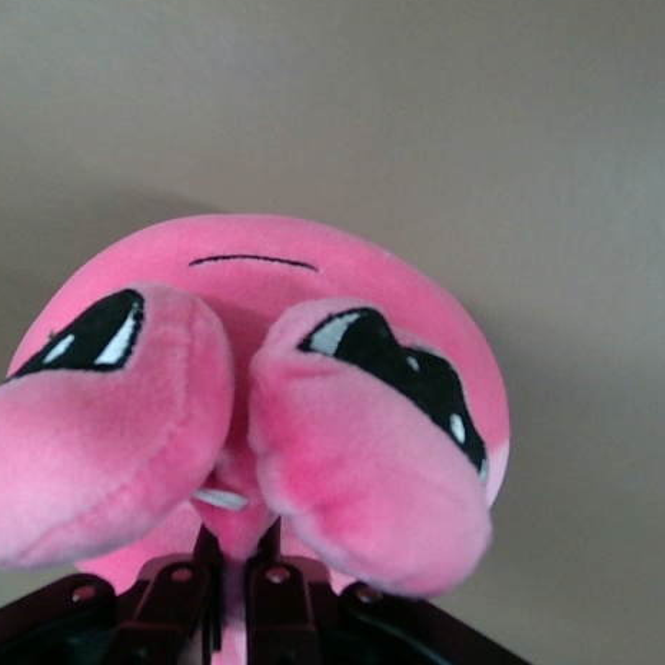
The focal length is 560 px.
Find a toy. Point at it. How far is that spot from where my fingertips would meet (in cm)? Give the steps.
Where the fingertips would meet: at (247, 536), depth ≈ 16.4 cm
Toy: at (233, 375), depth ≈ 12.6 cm
Forward = object depth − fingertip depth = 12.6 − 16.4 = -3.8 cm
Right of the fingertips ≈ -0.1 cm
Down from the fingertips ≈ -5.1 cm
Total distance = √(forward² + right² + down²) = √((-3.8)² + (-0.1)² + (-5.1)²) = 6.4 cm
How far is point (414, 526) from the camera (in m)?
0.100
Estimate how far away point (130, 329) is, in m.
0.116
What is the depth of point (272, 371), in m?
0.117
